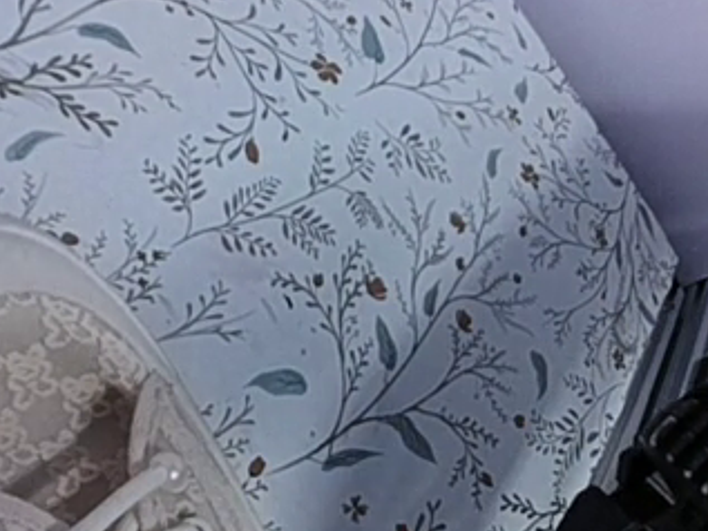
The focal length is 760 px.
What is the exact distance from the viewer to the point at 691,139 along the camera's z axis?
58.7 centimetres

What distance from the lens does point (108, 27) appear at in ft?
0.946

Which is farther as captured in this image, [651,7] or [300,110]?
[651,7]

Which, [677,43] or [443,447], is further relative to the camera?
[677,43]

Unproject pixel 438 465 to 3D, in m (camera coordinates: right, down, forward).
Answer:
(0.035, 0.086, 0.317)

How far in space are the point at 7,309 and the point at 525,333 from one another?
28.8 cm

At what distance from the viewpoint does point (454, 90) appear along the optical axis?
449 mm

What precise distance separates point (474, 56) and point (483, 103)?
3.9 centimetres

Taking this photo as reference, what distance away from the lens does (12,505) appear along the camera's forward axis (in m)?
0.153

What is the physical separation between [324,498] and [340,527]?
12mm

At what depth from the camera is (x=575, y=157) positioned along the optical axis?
52.4 centimetres

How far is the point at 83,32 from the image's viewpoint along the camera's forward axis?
0.280 metres

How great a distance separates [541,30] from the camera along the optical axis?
0.600m

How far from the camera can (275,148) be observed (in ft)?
1.073

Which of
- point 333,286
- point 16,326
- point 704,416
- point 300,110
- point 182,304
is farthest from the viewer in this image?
point 300,110

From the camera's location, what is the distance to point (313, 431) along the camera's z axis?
0.922ft

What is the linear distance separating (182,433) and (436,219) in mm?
220

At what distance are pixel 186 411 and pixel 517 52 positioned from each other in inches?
16.24

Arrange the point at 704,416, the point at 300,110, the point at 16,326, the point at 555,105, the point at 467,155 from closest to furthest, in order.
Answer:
the point at 704,416 < the point at 16,326 < the point at 300,110 < the point at 467,155 < the point at 555,105

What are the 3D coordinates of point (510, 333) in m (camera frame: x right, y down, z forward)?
(0.081, 0.036, 0.388)

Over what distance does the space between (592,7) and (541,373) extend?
33.5 cm

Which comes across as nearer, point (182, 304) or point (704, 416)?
point (704, 416)

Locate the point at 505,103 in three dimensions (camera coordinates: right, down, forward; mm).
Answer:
(99, -107, 487)
